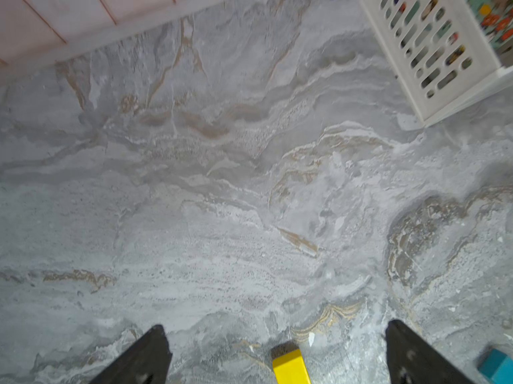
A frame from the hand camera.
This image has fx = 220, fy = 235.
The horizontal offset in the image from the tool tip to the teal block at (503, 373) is 22.9 centimeters right.
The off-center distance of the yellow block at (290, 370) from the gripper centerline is 1.3 centimeters right.
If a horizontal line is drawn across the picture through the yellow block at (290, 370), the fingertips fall above it.
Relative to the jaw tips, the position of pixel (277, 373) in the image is lower.
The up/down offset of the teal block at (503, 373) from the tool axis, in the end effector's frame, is 15.5 centimeters down.
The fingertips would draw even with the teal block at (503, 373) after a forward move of 6.6 centimeters.
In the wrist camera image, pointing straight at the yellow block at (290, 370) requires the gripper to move down.
